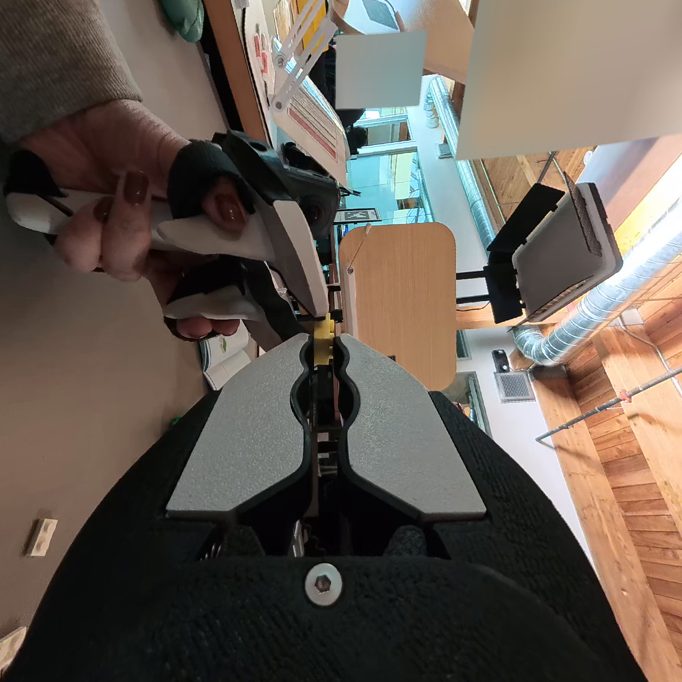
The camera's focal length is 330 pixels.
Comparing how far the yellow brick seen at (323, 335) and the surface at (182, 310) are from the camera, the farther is the surface at (182, 310).
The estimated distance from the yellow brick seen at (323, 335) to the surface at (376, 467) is 6.8 centimetres.
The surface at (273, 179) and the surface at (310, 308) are 6.5 centimetres apart.
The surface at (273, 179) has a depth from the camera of 15.1 centimetres.
